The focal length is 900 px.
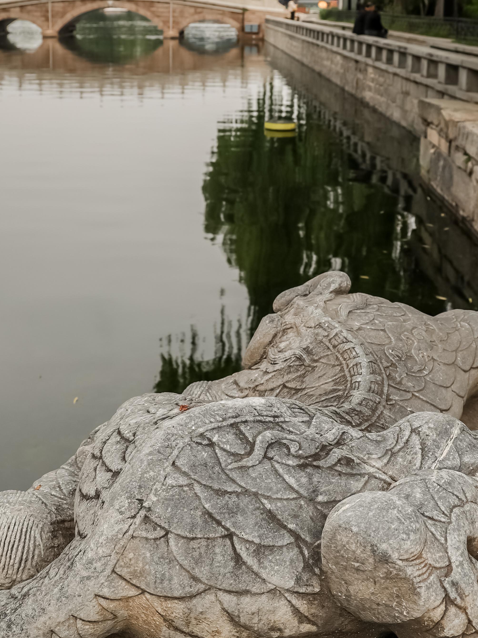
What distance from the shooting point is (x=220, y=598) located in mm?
1667

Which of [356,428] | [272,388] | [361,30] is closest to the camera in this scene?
[356,428]

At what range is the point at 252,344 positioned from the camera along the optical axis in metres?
3.06

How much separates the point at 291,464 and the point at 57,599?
20.5 inches

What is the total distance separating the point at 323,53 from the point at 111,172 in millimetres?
14143

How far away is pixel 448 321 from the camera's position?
120 inches

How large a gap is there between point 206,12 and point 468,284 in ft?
128

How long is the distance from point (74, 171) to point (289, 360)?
9055mm

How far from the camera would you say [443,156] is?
9.95 m

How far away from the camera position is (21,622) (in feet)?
5.83

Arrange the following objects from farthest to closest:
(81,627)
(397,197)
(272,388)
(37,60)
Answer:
(37,60) > (397,197) > (272,388) > (81,627)

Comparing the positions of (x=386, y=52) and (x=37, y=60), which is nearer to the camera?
(x=386, y=52)

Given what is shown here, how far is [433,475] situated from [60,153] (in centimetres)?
1149

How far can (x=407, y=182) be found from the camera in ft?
35.4

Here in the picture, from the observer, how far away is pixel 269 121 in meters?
15.1

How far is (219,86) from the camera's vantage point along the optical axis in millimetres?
22425

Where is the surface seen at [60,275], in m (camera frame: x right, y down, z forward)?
(-1.46, -0.36, 7.27)

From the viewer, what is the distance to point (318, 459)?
1800 millimetres

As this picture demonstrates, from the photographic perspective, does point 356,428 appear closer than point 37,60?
Yes

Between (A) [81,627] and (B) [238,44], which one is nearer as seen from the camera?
(A) [81,627]

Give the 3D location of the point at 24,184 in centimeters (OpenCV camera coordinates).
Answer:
(-255, -161, 1057)

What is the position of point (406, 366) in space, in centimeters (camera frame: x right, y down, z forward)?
(50, 14, 273)

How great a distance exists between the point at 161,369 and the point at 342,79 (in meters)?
16.3
